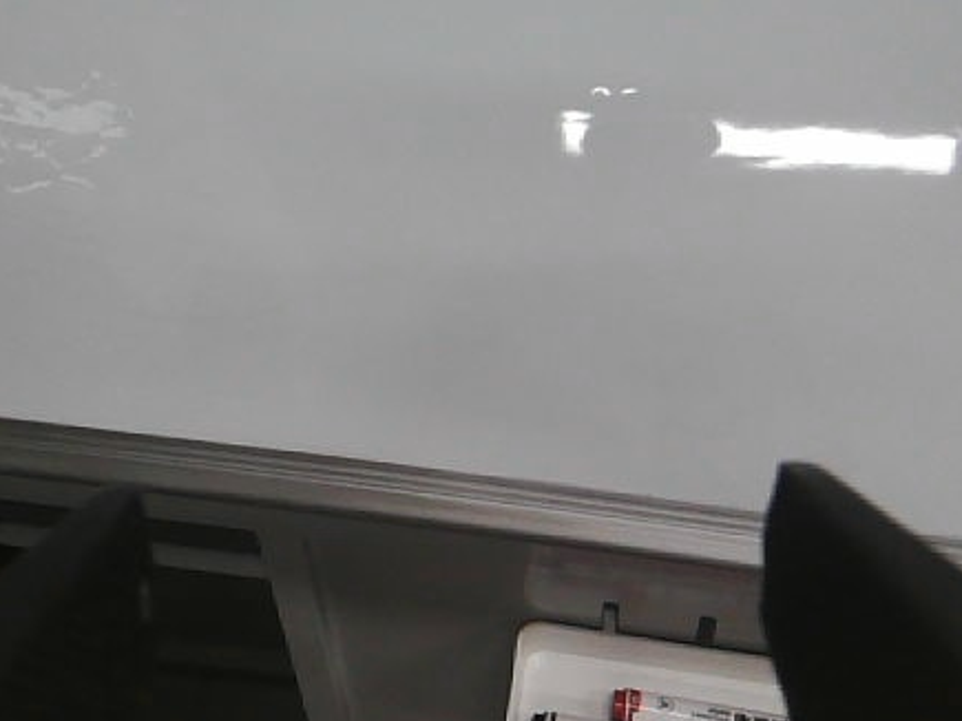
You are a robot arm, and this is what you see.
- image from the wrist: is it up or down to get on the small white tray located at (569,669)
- down
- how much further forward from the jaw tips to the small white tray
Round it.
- approx. 28 cm
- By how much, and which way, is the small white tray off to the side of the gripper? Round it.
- 5 cm to the right
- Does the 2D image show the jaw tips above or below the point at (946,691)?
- above
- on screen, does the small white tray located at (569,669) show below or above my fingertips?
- below
